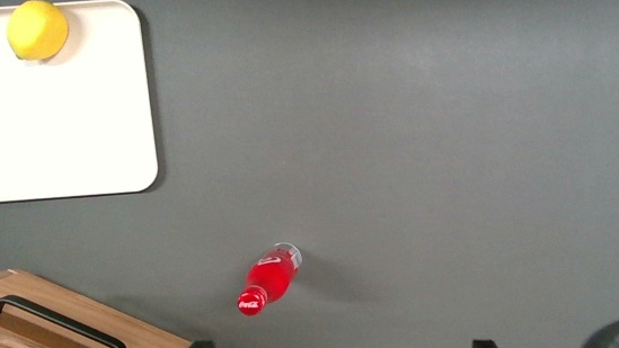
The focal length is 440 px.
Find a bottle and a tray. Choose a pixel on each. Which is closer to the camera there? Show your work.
Bottle: at (272, 274), depth ≈ 53.4 cm
Tray: at (76, 119), depth ≈ 61.8 cm
Comparison: 53.4 < 61.8
Closer: bottle
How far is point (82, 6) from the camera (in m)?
0.604
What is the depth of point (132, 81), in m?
0.615
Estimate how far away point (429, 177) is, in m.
0.636
